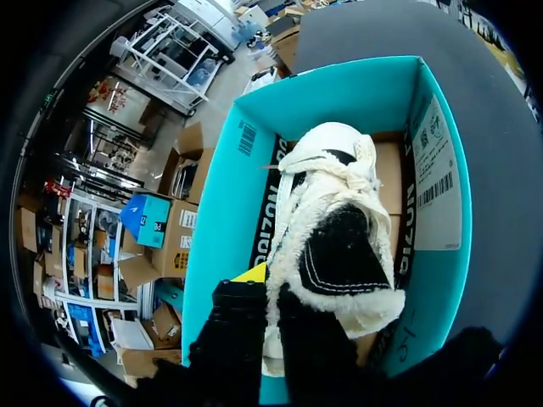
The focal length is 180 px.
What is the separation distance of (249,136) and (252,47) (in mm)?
1985

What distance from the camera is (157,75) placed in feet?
6.353

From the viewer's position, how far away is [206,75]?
242.1 centimetres

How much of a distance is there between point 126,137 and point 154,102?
0.798m

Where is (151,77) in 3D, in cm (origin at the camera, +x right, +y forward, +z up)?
(-199.9, 190.9, 200.0)

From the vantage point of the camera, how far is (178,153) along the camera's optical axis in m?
1.603

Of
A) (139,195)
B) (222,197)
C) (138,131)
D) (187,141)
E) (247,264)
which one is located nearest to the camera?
(222,197)

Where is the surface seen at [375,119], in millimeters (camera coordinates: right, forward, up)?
(122, 175, 95)

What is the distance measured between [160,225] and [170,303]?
0.580 meters

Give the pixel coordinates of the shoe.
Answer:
(331, 181)

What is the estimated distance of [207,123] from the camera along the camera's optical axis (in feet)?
7.418

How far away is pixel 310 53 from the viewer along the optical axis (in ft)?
1.190

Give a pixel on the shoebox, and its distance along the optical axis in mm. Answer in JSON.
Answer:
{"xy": [229, 212], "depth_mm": 198}

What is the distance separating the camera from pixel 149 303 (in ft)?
4.526

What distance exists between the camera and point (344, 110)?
0.179 meters

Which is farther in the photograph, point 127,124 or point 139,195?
point 127,124

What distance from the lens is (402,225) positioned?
172 mm

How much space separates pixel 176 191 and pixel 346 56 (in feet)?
5.284

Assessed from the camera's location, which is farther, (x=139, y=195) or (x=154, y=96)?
(x=154, y=96)
